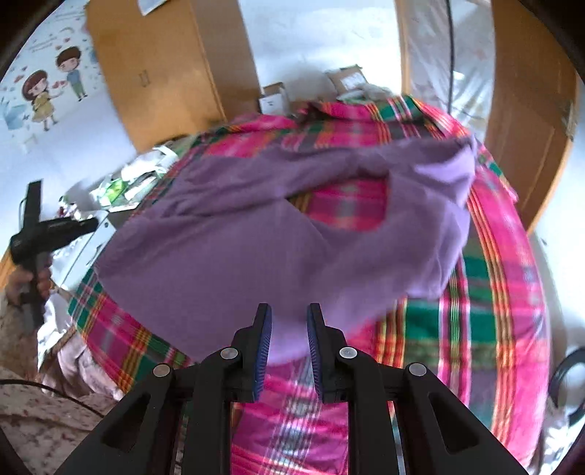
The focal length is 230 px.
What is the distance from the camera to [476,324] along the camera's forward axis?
0.165 metres

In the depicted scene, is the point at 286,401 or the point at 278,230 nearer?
the point at 286,401

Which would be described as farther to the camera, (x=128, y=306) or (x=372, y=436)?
(x=128, y=306)

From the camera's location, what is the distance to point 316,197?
0.317 meters

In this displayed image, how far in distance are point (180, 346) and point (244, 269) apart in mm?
116

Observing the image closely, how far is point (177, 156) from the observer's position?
70.5 centimetres

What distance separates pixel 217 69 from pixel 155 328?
3.900 feet

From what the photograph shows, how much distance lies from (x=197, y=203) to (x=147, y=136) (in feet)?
4.301

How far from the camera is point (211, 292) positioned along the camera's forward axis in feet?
0.797

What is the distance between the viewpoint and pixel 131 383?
7.22 inches

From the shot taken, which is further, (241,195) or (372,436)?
(241,195)

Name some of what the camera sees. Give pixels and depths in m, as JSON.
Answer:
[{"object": "purple garment", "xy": [256, 238], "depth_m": 0.275}, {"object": "plaid bed", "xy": [475, 329], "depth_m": 0.162}]

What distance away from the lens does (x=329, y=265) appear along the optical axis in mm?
229

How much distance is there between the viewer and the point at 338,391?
0.065 m

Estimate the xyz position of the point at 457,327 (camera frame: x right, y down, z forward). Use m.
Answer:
(0.165, 0.075, 0.170)

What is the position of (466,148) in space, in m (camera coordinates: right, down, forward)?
(0.251, -0.148, 0.225)

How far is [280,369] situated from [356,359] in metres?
0.135

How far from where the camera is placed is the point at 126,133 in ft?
3.639
